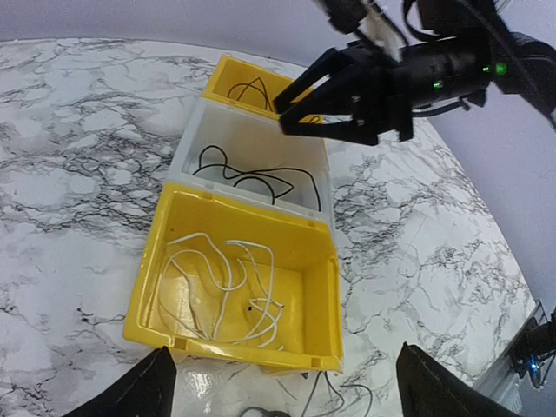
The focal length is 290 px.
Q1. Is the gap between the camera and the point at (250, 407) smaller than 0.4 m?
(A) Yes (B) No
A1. A

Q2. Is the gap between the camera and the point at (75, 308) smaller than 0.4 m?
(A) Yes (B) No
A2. A

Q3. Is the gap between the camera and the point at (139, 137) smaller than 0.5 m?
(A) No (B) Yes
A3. B

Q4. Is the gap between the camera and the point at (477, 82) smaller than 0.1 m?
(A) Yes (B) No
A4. B

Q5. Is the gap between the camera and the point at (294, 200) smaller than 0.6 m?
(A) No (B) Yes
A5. B

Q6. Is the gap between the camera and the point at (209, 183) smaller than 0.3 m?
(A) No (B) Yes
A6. B

